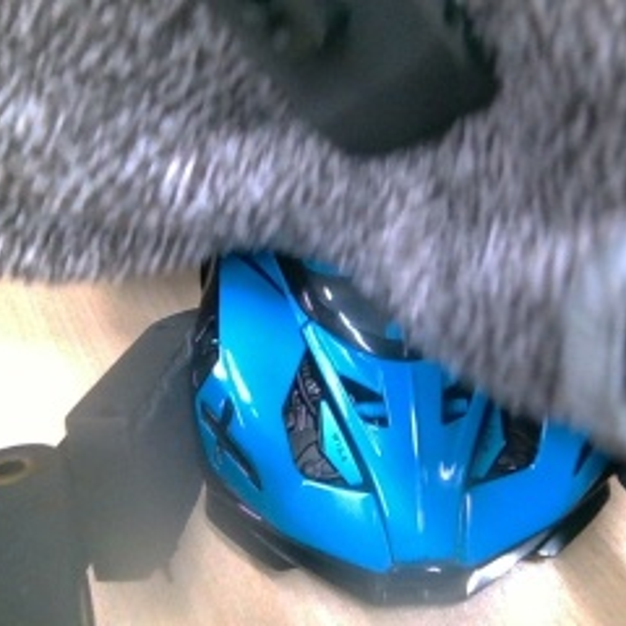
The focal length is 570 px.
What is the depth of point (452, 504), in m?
0.068
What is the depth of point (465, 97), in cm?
6.1
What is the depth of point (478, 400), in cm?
7.3
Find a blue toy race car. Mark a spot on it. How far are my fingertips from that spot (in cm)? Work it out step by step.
Where the fingertips would meet: at (396, 345), depth ≈ 11.2 cm
Blue toy race car: at (384, 483), depth ≈ 6.9 cm
Forward = object depth − fingertip depth = 6.9 − 11.2 = -4.3 cm
Right of the fingertips ≈ -0.5 cm
Down from the fingertips ≈ 1.4 cm
Total distance = √(forward² + right² + down²) = √((-4.3)² + (-0.5)² + 1.4²) = 4.5 cm
